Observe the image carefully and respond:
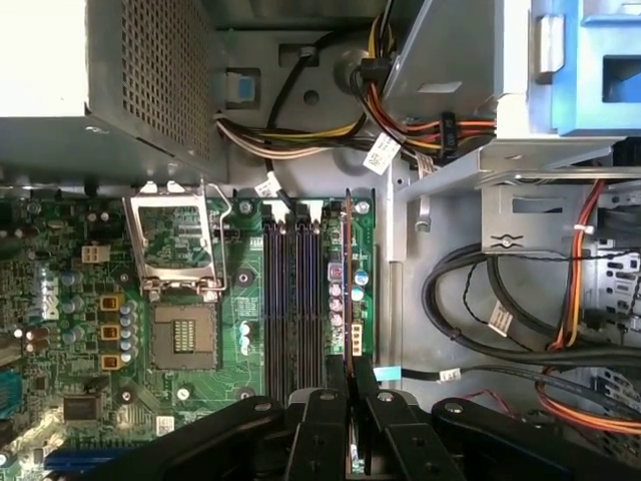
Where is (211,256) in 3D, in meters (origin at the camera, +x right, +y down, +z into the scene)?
(-0.064, 0.006, 0.231)

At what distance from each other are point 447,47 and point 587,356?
7.11 inches

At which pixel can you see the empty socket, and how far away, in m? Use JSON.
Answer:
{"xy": [184, 337], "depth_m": 0.246}

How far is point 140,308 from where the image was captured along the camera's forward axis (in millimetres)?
246

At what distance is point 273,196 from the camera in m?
0.246

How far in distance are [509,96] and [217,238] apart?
185mm

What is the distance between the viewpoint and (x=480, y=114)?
226 mm

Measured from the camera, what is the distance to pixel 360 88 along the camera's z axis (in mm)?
200

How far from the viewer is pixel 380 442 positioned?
3.72 inches

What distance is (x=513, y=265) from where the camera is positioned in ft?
0.838

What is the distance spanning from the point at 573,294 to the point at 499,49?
0.147 meters

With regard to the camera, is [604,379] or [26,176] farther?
[604,379]

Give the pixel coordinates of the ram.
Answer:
[349,277]

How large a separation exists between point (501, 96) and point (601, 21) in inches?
0.96

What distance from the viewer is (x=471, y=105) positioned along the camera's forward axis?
210 mm

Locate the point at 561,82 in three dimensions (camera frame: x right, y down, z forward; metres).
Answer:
(0.058, -0.039, 0.094)

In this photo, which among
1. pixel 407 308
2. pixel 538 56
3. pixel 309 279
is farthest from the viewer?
pixel 407 308

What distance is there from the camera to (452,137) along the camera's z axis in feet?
0.714

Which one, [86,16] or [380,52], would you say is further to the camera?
[380,52]
